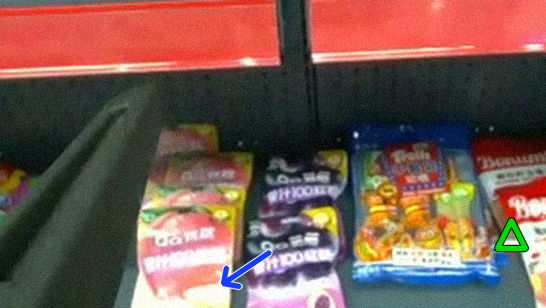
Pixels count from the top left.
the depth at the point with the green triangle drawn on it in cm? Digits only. 64.2
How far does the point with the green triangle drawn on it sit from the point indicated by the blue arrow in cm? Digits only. 33.6
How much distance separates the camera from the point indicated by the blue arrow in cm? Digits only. 64.5
